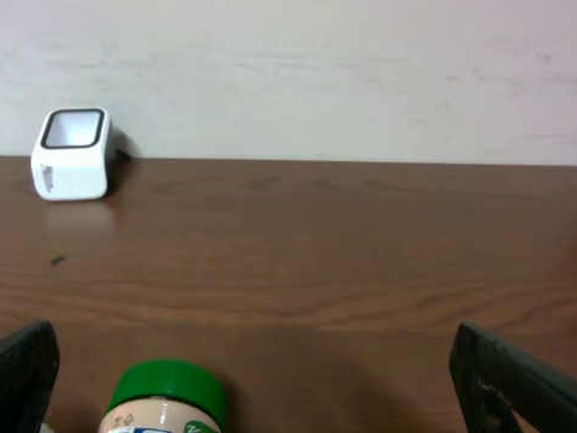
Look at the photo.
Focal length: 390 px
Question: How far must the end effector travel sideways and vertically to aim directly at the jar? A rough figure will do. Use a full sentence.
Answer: For a straight-on approach to the jar, shift the end effector 4 cm to the left and 9 cm down.

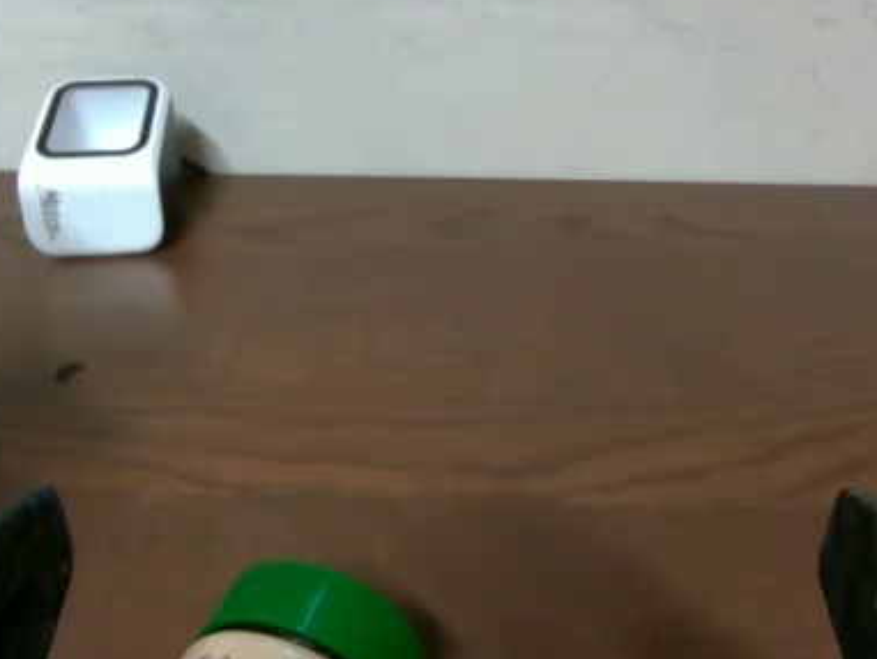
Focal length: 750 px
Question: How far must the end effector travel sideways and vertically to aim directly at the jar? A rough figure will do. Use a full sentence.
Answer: For a straight-on approach to the jar, shift the end effector 3 cm to the left and 9 cm down.

